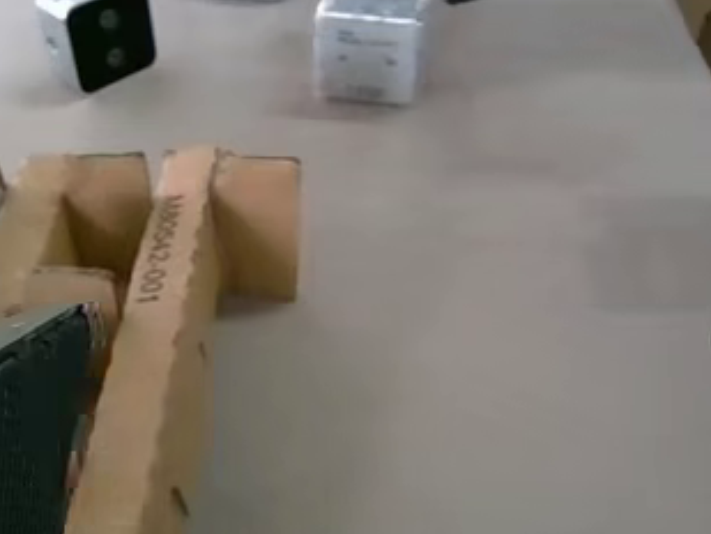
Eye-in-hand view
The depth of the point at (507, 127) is 35 centimeters.
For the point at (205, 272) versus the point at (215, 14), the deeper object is the point at (215, 14).
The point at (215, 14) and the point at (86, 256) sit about 18 centimeters from each other.
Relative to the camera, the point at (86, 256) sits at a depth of 27 centimeters.
